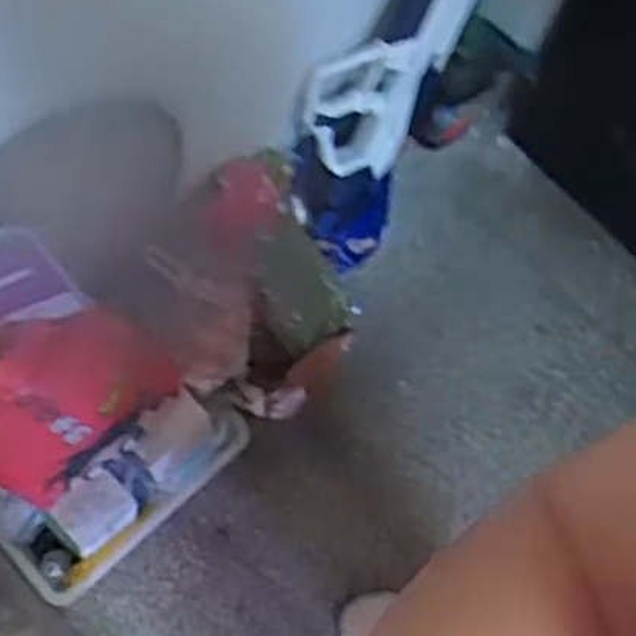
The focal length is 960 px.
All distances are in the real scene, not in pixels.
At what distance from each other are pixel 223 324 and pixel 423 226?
491 millimetres

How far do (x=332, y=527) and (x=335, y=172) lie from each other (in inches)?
22.18

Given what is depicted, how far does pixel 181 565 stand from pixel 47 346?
0.588 meters

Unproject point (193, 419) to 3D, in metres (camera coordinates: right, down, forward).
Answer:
(-0.175, 0.142, 1.346)

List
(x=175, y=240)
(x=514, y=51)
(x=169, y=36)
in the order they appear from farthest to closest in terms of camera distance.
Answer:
(x=514, y=51) > (x=175, y=240) > (x=169, y=36)

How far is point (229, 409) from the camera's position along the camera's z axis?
141.2 cm

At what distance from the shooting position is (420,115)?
152.6 centimetres

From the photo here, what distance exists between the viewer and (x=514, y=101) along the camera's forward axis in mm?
1572

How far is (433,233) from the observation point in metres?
1.627

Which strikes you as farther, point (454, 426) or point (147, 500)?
point (454, 426)

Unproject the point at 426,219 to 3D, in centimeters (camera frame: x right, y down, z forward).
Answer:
(18.4, -16.6, 163.9)

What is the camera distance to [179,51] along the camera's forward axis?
1186mm

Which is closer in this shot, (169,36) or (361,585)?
(169,36)

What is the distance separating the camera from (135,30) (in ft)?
3.643

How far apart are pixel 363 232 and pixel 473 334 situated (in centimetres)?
28.1

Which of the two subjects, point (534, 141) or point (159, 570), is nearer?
point (159, 570)

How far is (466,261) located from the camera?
164.3cm

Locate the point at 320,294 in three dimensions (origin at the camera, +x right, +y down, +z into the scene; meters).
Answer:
(0.003, -0.036, 1.450)

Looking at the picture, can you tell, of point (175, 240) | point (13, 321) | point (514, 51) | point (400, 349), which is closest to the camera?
point (13, 321)

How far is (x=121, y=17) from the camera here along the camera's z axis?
106.6cm

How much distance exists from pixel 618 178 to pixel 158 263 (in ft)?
2.629

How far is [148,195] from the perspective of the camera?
123.1 cm

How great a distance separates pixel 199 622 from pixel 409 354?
21.41 inches
